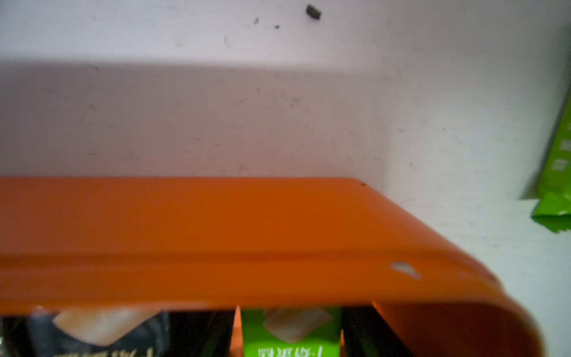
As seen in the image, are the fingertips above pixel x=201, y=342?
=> yes
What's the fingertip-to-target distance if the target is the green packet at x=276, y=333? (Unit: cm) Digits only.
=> 2.5
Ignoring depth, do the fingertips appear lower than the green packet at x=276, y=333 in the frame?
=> no
